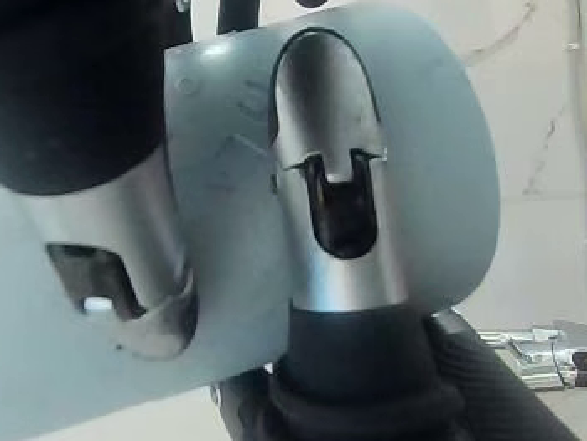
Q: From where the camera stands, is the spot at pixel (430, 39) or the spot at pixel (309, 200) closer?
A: Out of the spot at pixel (430, 39) and the spot at pixel (309, 200), closest to the camera is the spot at pixel (309, 200).
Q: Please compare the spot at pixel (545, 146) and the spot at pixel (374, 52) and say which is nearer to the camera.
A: Looking at the spot at pixel (545, 146) and the spot at pixel (374, 52), what sits nearer the lens is the spot at pixel (374, 52).
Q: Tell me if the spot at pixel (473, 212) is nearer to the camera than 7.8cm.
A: no
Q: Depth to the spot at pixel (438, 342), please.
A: The photo places the spot at pixel (438, 342) at a depth of 10.7cm.
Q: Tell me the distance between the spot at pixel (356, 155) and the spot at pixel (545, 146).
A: The 3D distance between the spot at pixel (356, 155) and the spot at pixel (545, 146) comes to 57.1cm.
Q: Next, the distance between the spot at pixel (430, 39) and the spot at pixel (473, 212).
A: The spot at pixel (430, 39) and the spot at pixel (473, 212) are 3.6cm apart.
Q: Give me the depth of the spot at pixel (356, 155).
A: In this image, the depth of the spot at pixel (356, 155) is roughly 8.8cm.
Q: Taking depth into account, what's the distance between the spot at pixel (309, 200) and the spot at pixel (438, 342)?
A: The Euclidean distance from the spot at pixel (309, 200) to the spot at pixel (438, 342) measures 4.0cm.
